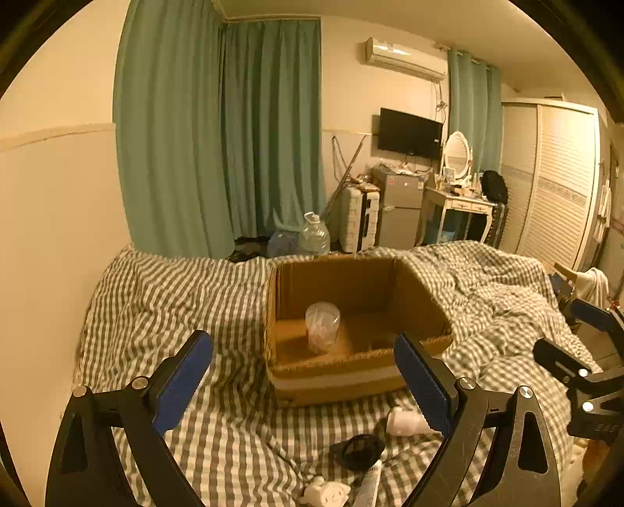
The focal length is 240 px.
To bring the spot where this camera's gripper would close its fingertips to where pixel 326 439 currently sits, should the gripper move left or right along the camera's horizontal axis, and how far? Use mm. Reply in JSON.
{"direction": "right", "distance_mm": 37}

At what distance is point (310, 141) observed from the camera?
6.711 ft

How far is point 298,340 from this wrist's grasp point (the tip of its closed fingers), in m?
0.369

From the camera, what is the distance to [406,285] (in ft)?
1.488

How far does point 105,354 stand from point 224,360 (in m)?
0.299

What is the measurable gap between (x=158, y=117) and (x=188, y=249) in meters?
0.820

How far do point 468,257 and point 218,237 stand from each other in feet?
5.866

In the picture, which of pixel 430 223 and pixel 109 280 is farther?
pixel 430 223

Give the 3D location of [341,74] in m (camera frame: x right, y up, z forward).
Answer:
(0.373, 1.854, 1.741)

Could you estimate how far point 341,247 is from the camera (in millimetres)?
2329

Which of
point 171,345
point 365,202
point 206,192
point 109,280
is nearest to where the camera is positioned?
point 171,345

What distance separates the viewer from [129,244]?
71.4 cm

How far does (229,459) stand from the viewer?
22.5 centimetres

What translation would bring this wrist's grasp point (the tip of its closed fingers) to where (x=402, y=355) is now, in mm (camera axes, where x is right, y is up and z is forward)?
(49, -8, -27)

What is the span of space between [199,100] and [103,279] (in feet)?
4.765

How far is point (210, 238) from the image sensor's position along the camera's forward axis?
1752 millimetres

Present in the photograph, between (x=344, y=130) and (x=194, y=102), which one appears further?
(x=344, y=130)

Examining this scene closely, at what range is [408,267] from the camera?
0.442 meters

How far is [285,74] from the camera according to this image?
1.714 meters

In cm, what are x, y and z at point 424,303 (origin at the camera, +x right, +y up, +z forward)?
(21.8, -6.5, 38.8)

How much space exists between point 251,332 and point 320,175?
2003 mm

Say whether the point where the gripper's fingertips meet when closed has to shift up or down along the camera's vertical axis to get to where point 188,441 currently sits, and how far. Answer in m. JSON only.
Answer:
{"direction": "down", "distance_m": 0.188}

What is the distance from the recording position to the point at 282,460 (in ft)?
0.888

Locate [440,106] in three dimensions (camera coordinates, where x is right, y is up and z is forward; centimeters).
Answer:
(149.3, 174.0, 183.7)

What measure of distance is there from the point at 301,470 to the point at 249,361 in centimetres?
21.7

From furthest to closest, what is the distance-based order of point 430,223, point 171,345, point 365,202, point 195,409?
point 430,223 → point 365,202 → point 171,345 → point 195,409

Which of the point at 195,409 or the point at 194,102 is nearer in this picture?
the point at 195,409
